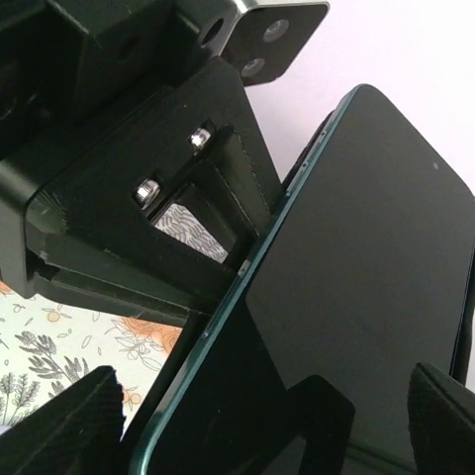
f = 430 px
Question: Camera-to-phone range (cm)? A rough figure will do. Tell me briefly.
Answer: 11 cm from the camera.

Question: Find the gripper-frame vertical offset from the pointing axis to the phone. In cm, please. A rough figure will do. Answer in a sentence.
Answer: Move 1 cm up.

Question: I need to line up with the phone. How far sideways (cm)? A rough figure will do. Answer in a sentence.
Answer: That's 2 cm right.

